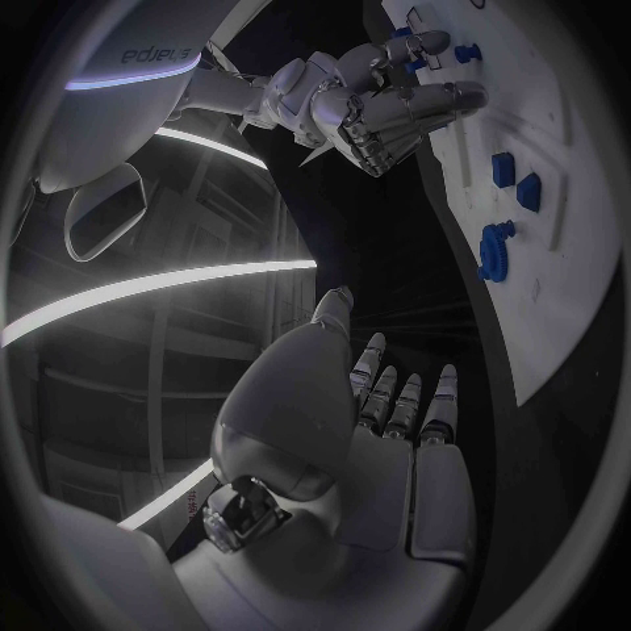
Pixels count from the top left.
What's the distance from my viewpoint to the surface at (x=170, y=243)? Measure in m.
1.76
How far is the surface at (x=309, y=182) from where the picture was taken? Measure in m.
1.29
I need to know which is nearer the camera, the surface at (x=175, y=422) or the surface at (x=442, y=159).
surface at (x=442, y=159)
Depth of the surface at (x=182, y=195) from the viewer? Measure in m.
2.00
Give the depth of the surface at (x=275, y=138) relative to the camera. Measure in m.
1.13
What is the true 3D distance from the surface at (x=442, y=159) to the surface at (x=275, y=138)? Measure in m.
1.43
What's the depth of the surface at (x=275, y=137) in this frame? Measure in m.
1.13
